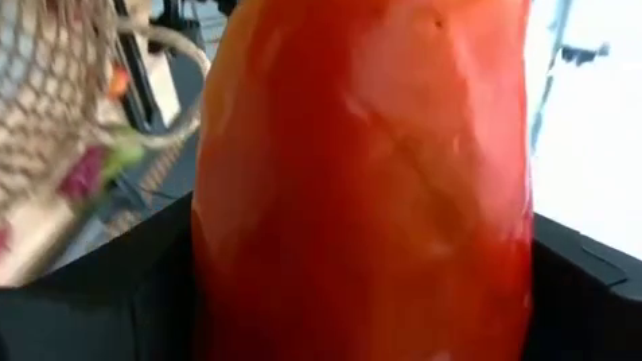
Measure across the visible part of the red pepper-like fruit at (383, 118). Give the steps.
Actual span: about 5.3 cm
Opposite edges: (204, 117), (526, 119)
Span in the image = sqrt((526 - 204)^2 + (119 - 117)^2) = 322 px
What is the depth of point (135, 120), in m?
0.83
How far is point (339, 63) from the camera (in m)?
0.06
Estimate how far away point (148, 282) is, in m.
0.07
